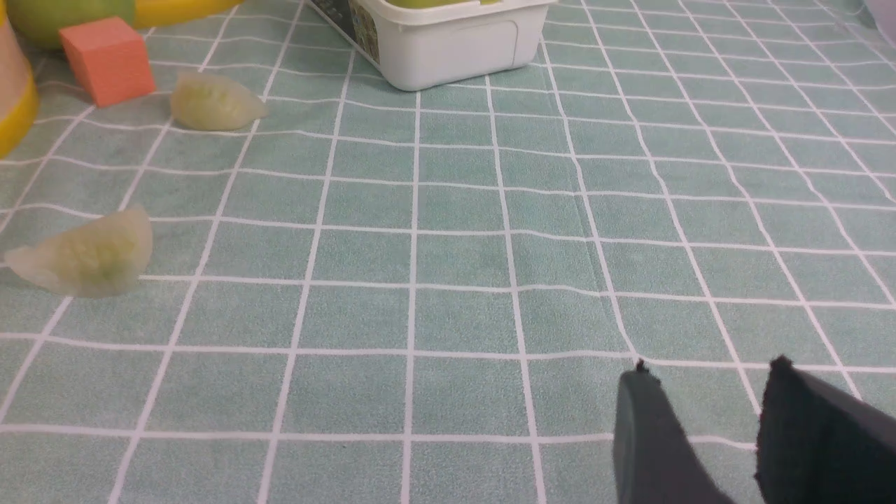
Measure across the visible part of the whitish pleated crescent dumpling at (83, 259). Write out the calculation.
Physical span ≈ 3.1 cm
Endpoints: (73, 229), (97, 297)
Apparent span = √((97 - 73)² + (297 - 229)²) = 72 px
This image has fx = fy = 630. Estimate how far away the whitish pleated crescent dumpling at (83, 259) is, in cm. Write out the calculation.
Distance from the camera = focal length · physical span / apparent span = 630 · 3.1 / 72 = 27.1 cm
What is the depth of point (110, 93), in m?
0.386
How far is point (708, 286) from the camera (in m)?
0.316
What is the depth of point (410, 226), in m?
0.330
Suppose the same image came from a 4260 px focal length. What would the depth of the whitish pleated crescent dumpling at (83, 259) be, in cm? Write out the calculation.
Distance from the camera = focal length · physical span / apparent span = 4260 · 3.1 / 72 = 183.4 cm
